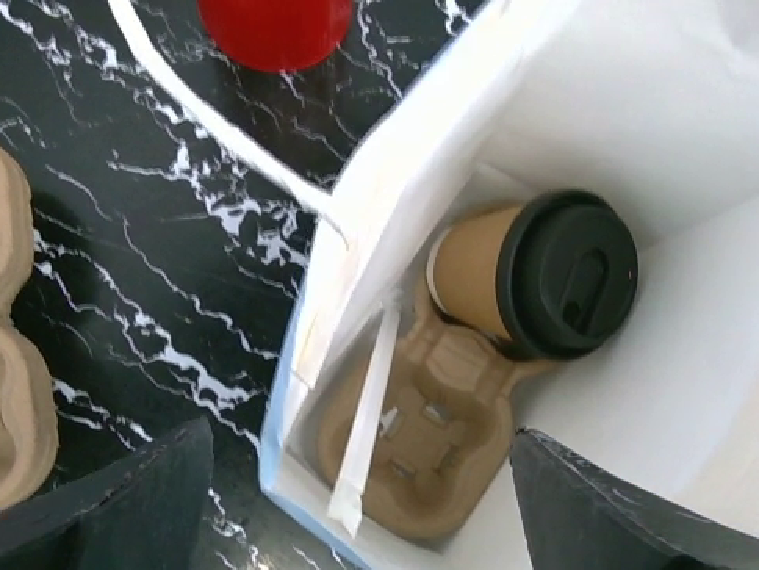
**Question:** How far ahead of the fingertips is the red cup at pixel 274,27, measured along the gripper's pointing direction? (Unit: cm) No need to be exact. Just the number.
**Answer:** 31

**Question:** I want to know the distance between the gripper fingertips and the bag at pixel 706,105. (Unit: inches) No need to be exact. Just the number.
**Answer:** 7

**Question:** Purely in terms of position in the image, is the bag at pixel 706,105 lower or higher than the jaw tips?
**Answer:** higher

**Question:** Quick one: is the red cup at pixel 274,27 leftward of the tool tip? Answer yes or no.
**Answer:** yes

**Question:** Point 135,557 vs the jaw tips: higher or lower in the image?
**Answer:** lower

